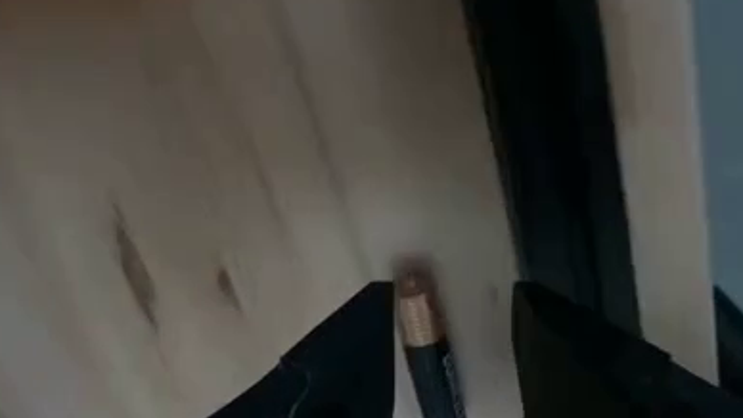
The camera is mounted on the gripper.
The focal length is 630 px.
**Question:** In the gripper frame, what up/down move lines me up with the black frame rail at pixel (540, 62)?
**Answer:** 4.1 centimeters up

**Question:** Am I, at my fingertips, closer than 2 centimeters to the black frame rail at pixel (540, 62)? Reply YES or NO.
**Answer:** NO

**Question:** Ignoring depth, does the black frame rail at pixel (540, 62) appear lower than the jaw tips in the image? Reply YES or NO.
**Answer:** NO

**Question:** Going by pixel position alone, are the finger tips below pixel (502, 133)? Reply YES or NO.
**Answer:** YES

